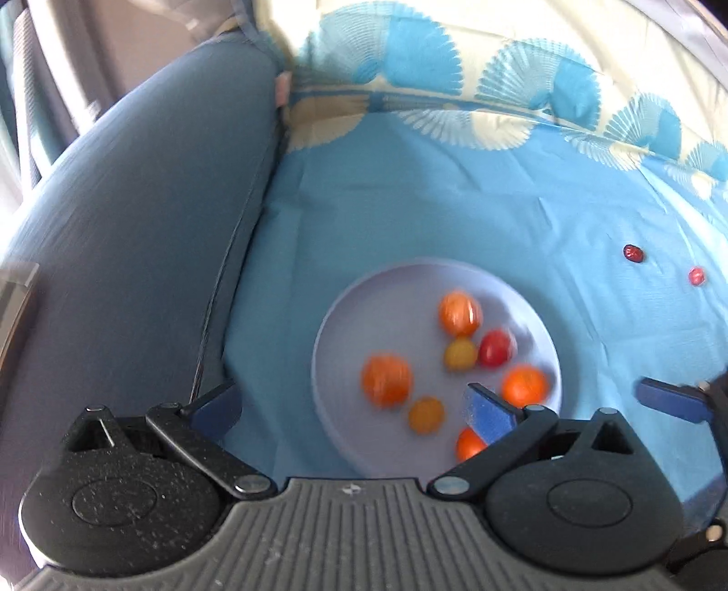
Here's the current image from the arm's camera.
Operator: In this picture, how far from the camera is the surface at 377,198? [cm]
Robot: 38.6 centimetres
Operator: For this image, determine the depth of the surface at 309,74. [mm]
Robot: 447 millimetres
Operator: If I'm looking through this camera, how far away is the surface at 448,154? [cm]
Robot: 43.7 centimetres
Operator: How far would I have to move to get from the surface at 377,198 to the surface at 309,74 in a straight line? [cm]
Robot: 26.7 centimetres
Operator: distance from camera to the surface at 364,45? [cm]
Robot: 41.1 centimetres
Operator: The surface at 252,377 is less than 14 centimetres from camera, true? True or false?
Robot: False
